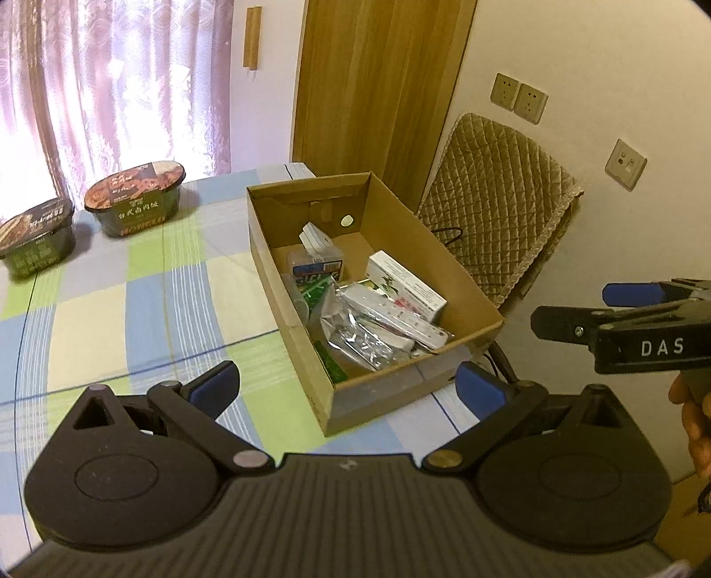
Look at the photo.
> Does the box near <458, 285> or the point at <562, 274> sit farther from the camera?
point at <562, 274>
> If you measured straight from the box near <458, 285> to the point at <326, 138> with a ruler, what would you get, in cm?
56.6
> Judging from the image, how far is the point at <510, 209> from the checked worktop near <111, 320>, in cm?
87.2
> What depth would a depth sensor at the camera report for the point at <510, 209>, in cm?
75.0
